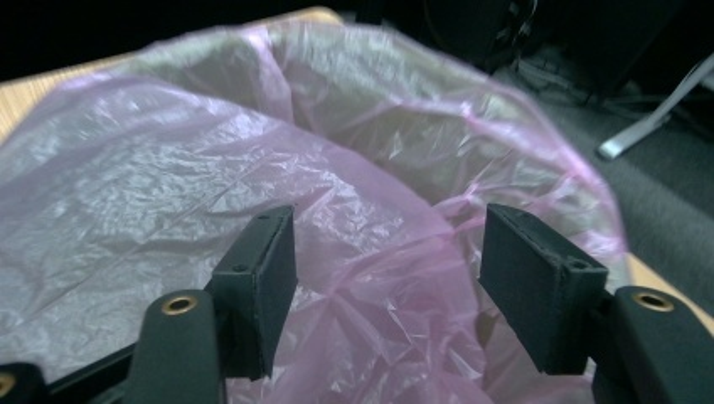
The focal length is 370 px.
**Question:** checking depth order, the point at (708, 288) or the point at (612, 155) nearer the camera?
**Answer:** the point at (708, 288)

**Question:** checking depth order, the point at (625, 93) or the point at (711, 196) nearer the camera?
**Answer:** the point at (711, 196)

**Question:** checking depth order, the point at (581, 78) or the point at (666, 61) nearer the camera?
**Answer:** the point at (666, 61)

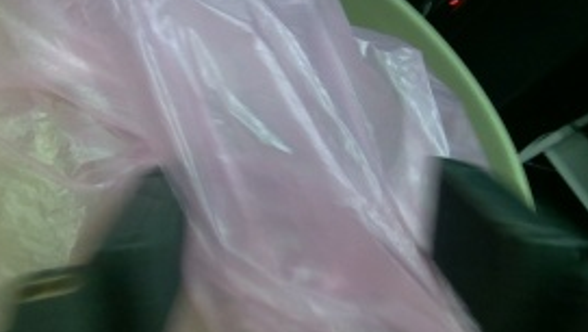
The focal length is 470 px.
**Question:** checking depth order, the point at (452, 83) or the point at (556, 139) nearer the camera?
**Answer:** the point at (452, 83)

